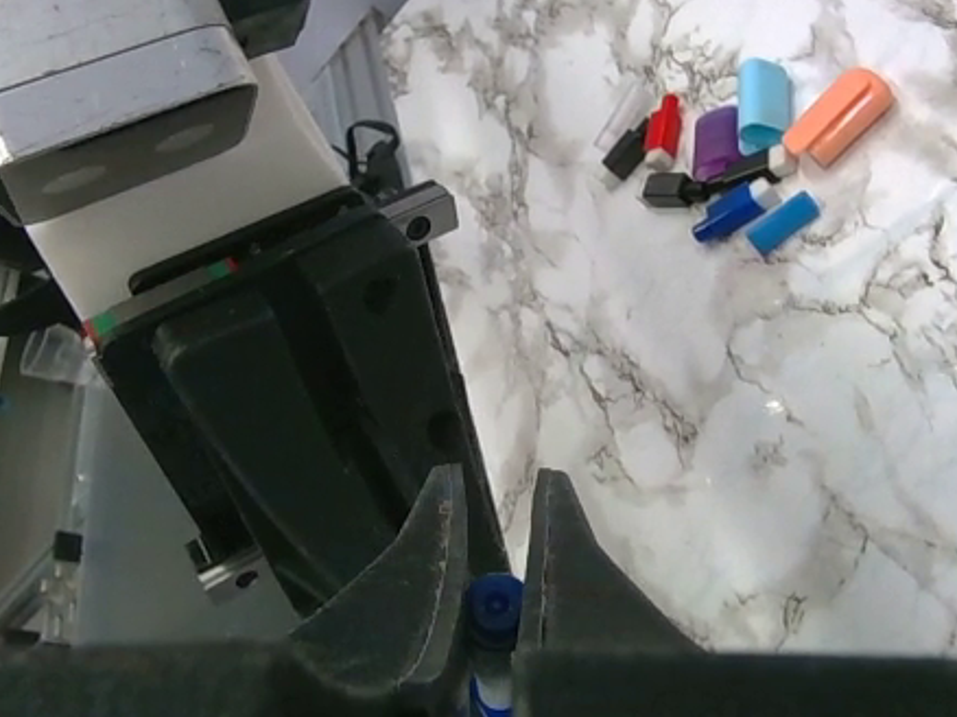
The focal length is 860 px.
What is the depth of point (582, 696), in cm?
3.3
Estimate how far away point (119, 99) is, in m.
0.12
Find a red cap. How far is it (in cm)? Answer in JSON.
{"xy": [663, 132], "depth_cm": 43.3}
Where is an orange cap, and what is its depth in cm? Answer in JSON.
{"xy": [857, 99], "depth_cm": 34.9}
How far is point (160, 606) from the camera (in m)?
0.66
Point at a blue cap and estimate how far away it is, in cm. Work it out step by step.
Location: (798, 208)
Edges: (754, 244), (814, 199)
Size in pixels = sqrt((814 - 754)**2 + (244 - 199)**2) = 75 px
Real size ~ 3.0 cm
Depth = focal length * real size / size in pixels = 860 * 3.0 / 75 = 34.4 cm
